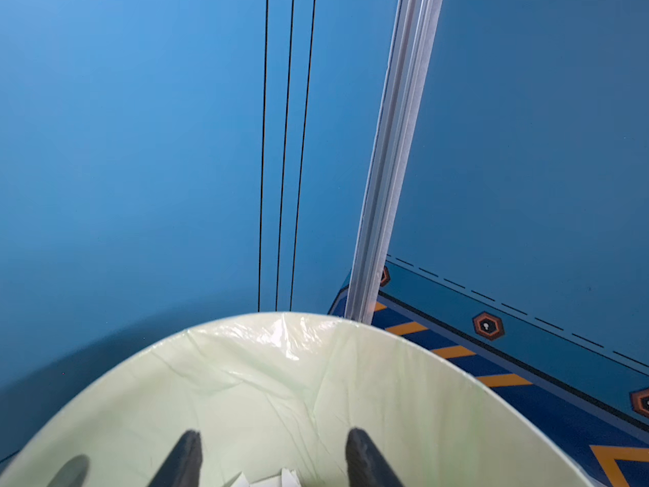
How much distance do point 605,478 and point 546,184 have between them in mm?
416

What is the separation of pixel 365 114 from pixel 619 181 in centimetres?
31.7

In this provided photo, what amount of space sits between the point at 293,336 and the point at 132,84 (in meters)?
0.22

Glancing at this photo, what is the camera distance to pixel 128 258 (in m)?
0.29

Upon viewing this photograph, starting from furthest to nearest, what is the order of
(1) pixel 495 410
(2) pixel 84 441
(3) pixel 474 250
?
(3) pixel 474 250
(1) pixel 495 410
(2) pixel 84 441

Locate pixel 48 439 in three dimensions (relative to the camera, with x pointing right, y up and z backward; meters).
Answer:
(-0.132, -0.088, -0.145)

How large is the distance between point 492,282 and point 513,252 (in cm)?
5.5

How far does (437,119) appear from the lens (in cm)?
55.8

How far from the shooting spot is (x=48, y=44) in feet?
0.66

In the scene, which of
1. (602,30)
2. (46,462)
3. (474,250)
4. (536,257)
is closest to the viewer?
(46,462)

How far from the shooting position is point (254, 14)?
1.078 ft

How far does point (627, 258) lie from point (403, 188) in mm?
295

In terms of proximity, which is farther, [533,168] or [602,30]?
[533,168]

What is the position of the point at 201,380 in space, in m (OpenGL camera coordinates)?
(-0.087, -0.089, -0.227)

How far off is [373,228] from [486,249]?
0.595ft

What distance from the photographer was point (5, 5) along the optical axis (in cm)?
17.9

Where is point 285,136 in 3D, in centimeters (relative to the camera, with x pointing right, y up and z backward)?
(-5.0, 12.1, -41.8)

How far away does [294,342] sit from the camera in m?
0.24

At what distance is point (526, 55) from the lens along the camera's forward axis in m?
0.48

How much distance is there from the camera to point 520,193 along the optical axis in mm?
522

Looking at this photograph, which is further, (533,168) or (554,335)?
(554,335)

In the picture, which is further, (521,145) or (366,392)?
(521,145)

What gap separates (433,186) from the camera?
590mm
